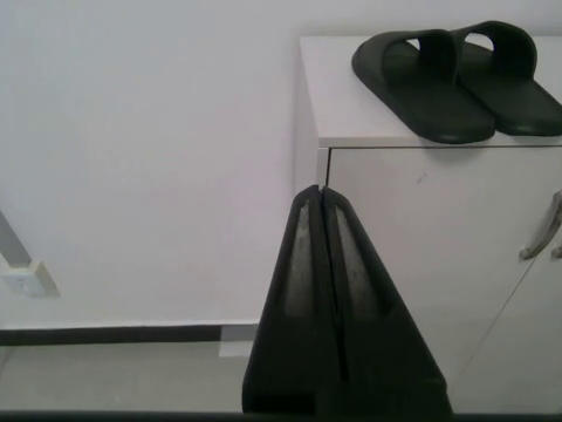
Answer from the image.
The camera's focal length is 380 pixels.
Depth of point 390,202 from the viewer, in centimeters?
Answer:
about 38.3 cm
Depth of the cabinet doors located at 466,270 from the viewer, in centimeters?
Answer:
about 46.5 cm
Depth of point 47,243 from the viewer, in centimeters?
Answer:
about 81.4 cm
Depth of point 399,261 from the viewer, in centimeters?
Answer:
about 44.6 cm
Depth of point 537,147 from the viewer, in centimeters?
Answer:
about 35.3 cm
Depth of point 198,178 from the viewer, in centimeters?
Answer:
about 72.6 cm
